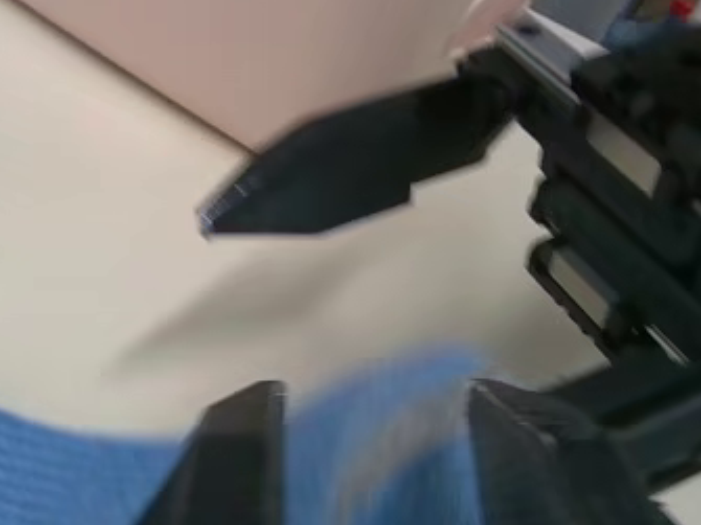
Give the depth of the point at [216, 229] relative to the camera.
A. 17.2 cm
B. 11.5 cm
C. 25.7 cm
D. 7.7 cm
A
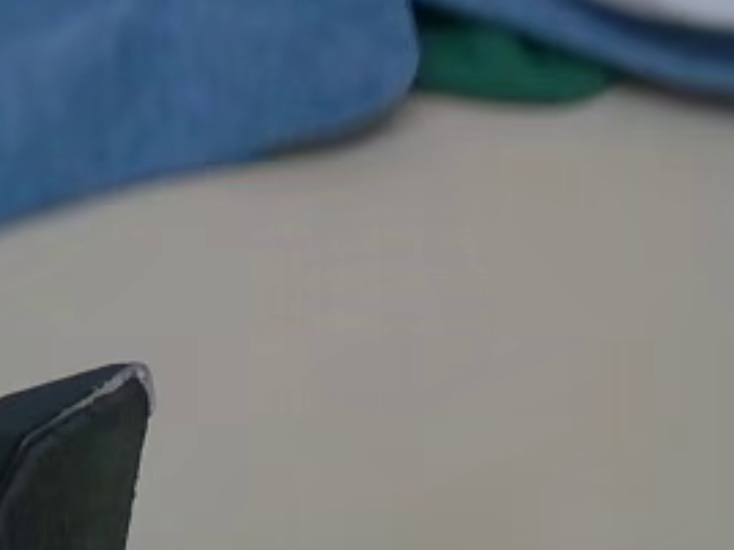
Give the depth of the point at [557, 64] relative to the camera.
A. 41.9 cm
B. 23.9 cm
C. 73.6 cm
B
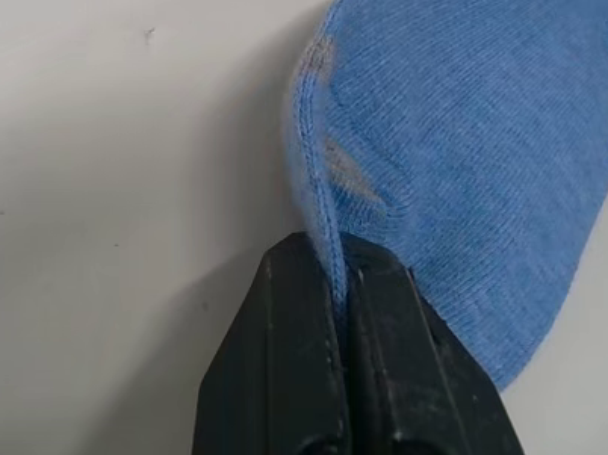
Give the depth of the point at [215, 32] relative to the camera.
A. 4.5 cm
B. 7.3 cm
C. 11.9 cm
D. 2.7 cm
C
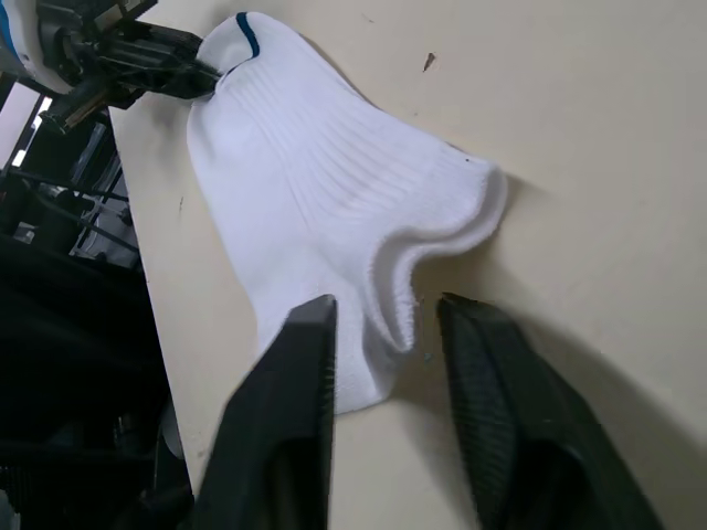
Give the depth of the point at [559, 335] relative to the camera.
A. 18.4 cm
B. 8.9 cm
B
